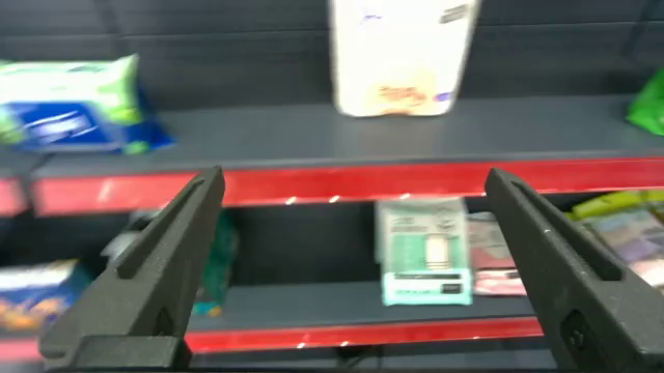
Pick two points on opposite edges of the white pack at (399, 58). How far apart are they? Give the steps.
True size ≈ 16.2 cm
Opposite edges: (331, 58), (466, 58)
Apparent size = 466 - 331 = 135 px
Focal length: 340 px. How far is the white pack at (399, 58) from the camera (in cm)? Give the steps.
Depth = focal length * true size / apparent size = 340 * 16.2 / 135 = 40.8 cm
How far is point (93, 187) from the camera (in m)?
0.39
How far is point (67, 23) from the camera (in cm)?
55.8
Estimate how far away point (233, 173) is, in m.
0.38
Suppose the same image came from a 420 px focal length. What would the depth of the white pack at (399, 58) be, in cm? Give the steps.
Depth = focal length * true size / apparent size = 420 * 16.2 / 135 = 50.4 cm
